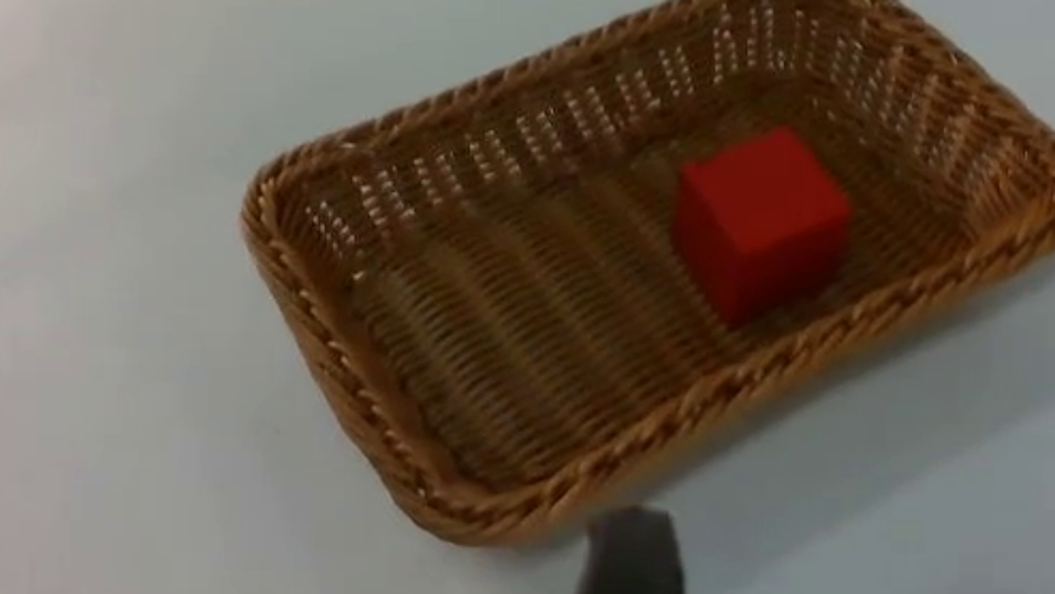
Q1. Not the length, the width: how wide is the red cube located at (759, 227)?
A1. 7.2 cm.

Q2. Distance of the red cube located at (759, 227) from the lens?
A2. 49.0 cm.

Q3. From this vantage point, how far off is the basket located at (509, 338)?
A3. 52.5 cm.

